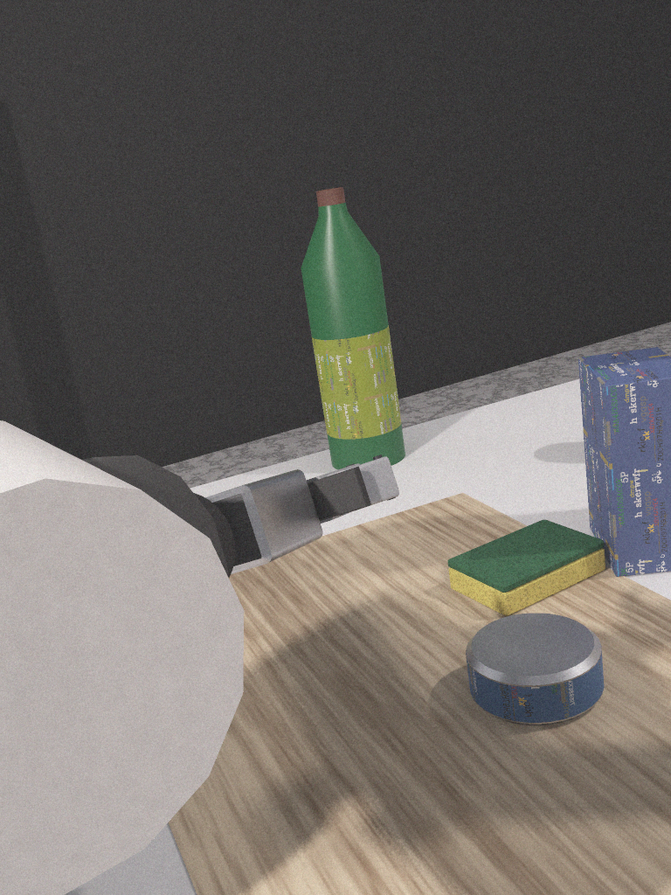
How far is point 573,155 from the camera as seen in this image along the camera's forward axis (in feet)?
13.11

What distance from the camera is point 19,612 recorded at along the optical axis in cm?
21.9

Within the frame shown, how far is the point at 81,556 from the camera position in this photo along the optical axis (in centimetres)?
22.5

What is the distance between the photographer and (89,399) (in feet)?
10.72

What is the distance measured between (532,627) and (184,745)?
0.40 metres

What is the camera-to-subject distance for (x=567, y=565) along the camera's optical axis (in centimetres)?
72.0

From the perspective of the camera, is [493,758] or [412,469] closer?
[493,758]

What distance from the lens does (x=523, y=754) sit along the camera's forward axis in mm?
543

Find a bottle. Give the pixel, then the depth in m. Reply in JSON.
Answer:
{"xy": [351, 338], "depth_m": 1.011}

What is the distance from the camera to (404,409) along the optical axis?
3694 millimetres

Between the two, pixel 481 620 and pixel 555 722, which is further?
pixel 481 620

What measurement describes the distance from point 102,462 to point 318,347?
735 mm

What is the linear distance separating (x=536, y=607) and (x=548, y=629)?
10.2 cm

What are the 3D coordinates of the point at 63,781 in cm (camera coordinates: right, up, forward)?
(-6.8, -8.4, 23.2)

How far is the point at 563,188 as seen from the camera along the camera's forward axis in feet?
13.15

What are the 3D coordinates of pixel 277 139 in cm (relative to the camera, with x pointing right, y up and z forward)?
(-21.2, 112.1, 338.1)

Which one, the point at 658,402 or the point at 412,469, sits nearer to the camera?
the point at 658,402

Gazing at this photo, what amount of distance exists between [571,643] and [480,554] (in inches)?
6.65

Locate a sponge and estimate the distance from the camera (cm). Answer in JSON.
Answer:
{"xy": [526, 565], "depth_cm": 71.4}
